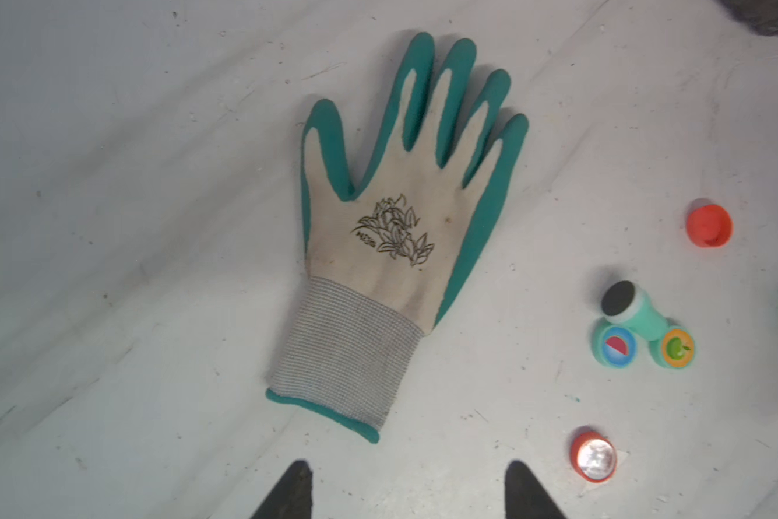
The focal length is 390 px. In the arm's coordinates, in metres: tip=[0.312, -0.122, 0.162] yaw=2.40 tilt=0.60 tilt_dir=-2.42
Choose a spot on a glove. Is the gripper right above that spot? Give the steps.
Glove: pixel (397, 233)
Where the gripper would land: (397, 386)
Gap right in the picture: about 0.000 m
Gap up in the picture: about 0.084 m
Picture right, in the arm's axes = (cos(yaw), sin(yaw)) = (cos(2.40), sin(2.40)) = (-0.737, 0.675)
Picture up, in the arm's axes = (-sin(yaw), cos(yaw)) = (-0.675, -0.737)
Move = gap right * picture right + gap up * picture up = 0.000 * (-0.737, 0.675) + 0.084 * (-0.675, -0.737) = (-0.057, -0.062) m
Goal = tip + move = (0.312, -0.122) + (-0.057, -0.062) = (0.255, -0.184) m
Length of the move = sqrt((-0.057)^2 + (-0.062)^2) = 0.084 m
Lined up (within 0.02 m)? 0.084 >= 0.02, so no
